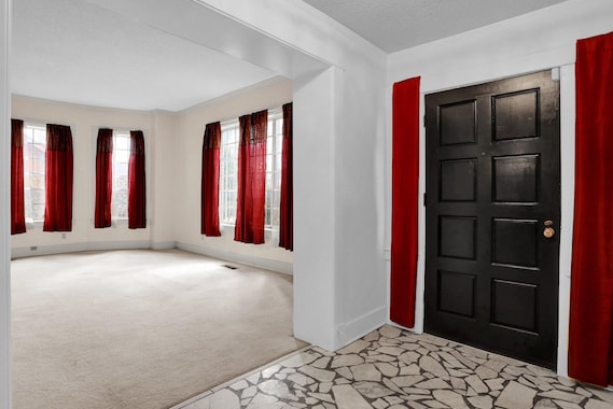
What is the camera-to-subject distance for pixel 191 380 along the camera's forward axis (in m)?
2.40

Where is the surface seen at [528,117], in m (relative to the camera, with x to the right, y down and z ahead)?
(1.65, -0.65, 2.78)

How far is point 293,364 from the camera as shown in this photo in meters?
2.69

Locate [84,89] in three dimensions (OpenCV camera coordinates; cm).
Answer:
(-360, -186, 578)

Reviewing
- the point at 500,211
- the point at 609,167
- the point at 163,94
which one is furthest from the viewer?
the point at 163,94

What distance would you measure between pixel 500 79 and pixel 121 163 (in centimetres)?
701

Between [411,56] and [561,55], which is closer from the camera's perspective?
[561,55]

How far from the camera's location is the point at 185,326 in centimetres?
332

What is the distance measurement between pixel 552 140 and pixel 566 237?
690 millimetres

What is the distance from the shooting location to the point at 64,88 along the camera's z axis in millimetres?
5722

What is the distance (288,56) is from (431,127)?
142 cm

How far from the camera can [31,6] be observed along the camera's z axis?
3.13 meters

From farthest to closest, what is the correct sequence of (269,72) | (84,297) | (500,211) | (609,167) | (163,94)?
(163,94) → (269,72) → (84,297) → (500,211) → (609,167)

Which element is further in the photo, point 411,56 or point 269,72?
point 269,72

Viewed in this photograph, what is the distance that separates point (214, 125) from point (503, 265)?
5.09m

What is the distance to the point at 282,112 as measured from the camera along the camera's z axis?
5.11m

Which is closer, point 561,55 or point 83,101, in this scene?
point 561,55

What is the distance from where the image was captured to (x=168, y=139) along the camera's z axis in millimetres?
7493

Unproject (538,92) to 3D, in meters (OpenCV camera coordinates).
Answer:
(1.69, -0.83, 2.74)

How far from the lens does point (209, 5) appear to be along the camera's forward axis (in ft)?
6.56

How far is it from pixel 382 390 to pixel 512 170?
73.6 inches

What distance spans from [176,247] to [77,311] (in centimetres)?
405

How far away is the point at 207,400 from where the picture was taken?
2179 mm
